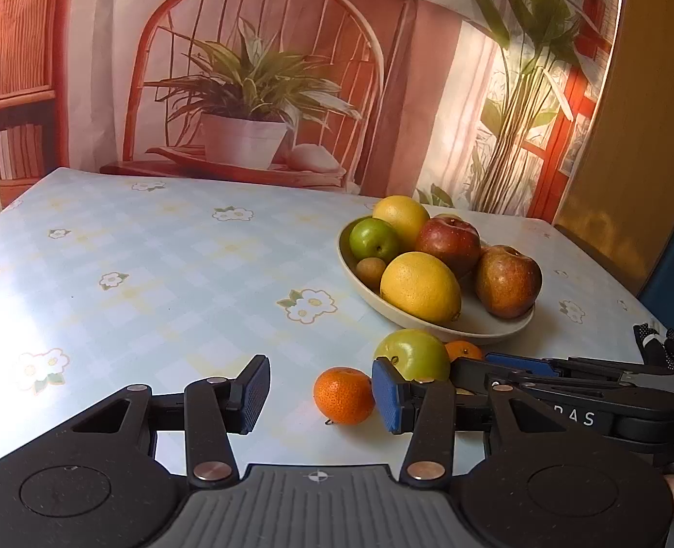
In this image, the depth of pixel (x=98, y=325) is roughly 0.213 meters.
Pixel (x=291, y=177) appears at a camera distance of 0.591 meters.
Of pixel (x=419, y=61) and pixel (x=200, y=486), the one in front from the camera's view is pixel (x=200, y=486).
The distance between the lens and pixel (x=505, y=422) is 0.074 meters.
